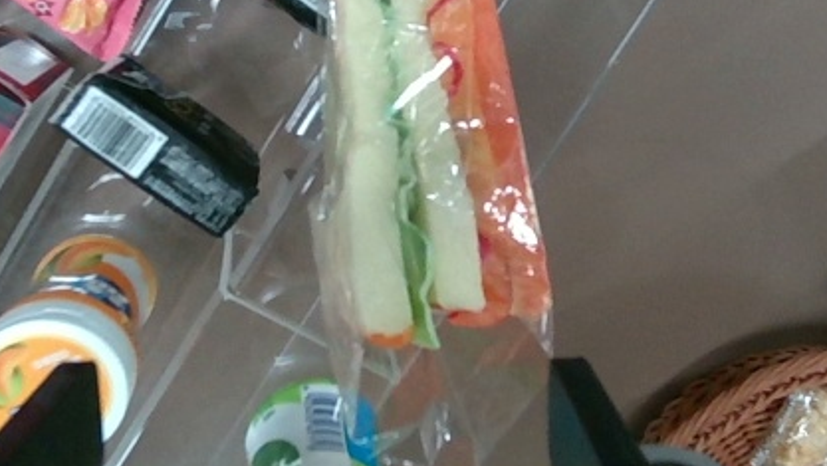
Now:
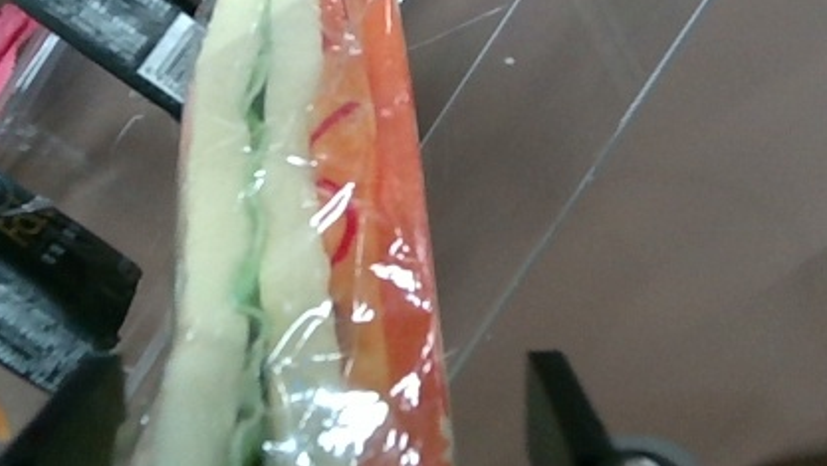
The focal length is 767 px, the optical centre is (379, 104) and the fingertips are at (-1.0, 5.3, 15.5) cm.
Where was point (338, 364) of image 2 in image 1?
[460, 156]
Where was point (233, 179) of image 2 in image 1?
[376, 42]
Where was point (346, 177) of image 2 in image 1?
[453, 40]
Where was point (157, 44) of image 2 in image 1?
out of view
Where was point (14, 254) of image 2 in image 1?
[181, 125]
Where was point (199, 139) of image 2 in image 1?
[349, 17]
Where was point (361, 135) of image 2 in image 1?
[462, 13]
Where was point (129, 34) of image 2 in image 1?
out of view
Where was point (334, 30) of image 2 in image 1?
out of view
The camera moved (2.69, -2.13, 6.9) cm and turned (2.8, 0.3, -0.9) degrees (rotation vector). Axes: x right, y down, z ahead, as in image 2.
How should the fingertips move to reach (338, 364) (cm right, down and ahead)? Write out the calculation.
Match in image 1: (460, 156)
Lens distortion: small
Without the rotation = (460, 156) rotated by (-2.8, -0.3, 0.9) degrees = (455, 195)
Disparity in y = 195 - 364 = -169 px
Pixels from centre = 195 - 104 = 91 px
Depth = (focal length * move down - pixels from centre * move ahead) / disparity = (767 * (-2.13) - 91 * 6.9) / (-169) = (-1633.71 - 627.9) / (-169) = -2261.61 / (-169) = 13.4 cm
Right of the camera = (x - centre x) * depth / focal length = (338 - 379) * 13.4 / 767 = -0.7 cm
Down from the camera = (y - centre y) * depth / focal length = (364 - 104) * 13.4 / 767 = 4.5 cm
Offset = (right, down, depth) - fingertips = (-0.7, 4.5, 13.4) - (-1.0, 5.3, 15.5) = (0.3, -0.8, -2.1) cm
Would the fingertips close on that exact spot? maybe
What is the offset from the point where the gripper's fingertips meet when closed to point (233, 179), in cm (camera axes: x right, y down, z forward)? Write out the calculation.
Match in image 1: (376, 42)
Lens distortion: small
Without the rotation = (376, 42) rotated by (-2.8, -0.3, 0.9) degrees = (373, 80)
Disparity in x = 373 - 233 = 140 px
Pixels from centre = 373 - 379 = -6 px
Depth = (focal length * move right - pixels from centre * move ahead) / disparity = (767 * 2.69 - (-6) * 6.9) / 140 = (2063.23 - (-41.4)) / 140 = 2104.63 / 140 = 15.0 cm
Right of the camera = (x - centre x) * depth / focal length = (233 - 379) * 15.0 / 767 = -2.9 cm
Down from the camera = (y - centre y) * depth / focal length = (179 - 104) * 15.0 / 767 = 1.5 cm
Offset = (right, down, depth) - fingertips = (-2.9, 1.5, 15.0) - (-1.0, 5.3, 15.5) = (-1.9, -3.8, -0.5) cm
Would the fingertips close on that exact spot? no
